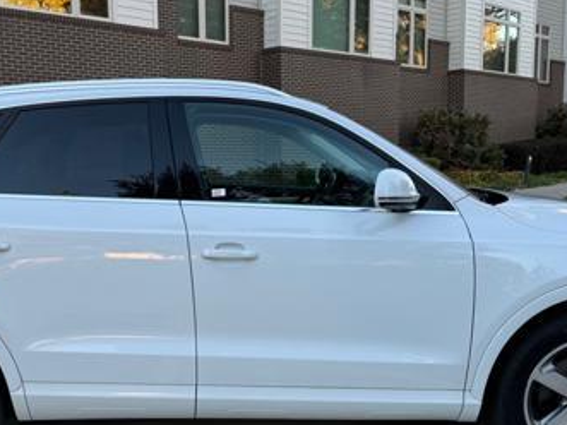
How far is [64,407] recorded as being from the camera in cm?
344

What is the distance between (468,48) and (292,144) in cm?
1897

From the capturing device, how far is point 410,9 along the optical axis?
2070cm

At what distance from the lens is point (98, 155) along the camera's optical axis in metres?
3.57

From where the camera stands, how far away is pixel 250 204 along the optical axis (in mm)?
3512

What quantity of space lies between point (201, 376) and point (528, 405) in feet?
5.02

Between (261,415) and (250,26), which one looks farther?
(250,26)

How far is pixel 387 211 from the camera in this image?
11.6ft

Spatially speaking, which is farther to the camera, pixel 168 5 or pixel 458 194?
pixel 168 5

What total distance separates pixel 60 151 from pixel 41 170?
0.12 meters

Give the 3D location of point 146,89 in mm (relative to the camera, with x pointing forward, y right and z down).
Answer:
(3682, -642, -570)

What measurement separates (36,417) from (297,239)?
4.71 ft

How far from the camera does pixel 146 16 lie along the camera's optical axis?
13.6m

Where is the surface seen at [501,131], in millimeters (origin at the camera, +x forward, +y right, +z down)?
(23048, 6144, -2278)

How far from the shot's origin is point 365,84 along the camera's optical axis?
59.5 ft

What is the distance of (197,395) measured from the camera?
3455 millimetres

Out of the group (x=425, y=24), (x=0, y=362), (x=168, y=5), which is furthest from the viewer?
(x=425, y=24)

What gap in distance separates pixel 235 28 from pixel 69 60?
4527 mm

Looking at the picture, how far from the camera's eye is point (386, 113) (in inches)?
736

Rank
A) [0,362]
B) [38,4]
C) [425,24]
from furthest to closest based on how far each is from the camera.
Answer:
[425,24] → [38,4] → [0,362]

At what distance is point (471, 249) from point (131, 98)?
169 centimetres

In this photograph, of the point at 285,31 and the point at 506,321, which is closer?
the point at 506,321

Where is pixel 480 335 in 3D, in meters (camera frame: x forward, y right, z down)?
(3.55, 0.88, 0.55)
